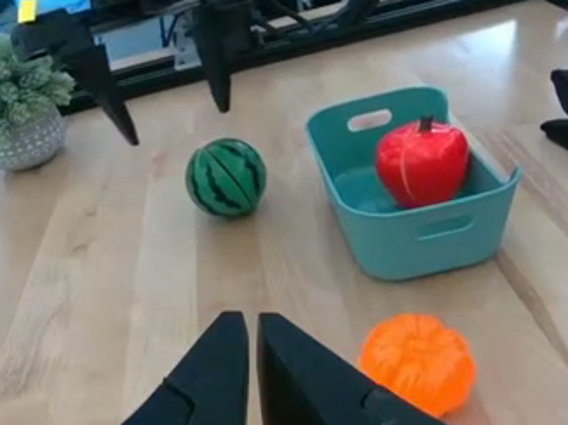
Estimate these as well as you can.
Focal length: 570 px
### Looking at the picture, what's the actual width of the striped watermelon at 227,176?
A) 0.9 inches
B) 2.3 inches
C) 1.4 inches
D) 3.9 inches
B) 2.3 inches

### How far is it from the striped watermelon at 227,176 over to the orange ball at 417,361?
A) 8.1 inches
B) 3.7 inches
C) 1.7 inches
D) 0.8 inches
A) 8.1 inches

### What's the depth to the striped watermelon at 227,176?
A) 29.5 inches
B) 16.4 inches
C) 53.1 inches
B) 16.4 inches

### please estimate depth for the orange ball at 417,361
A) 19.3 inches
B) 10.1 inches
B) 10.1 inches

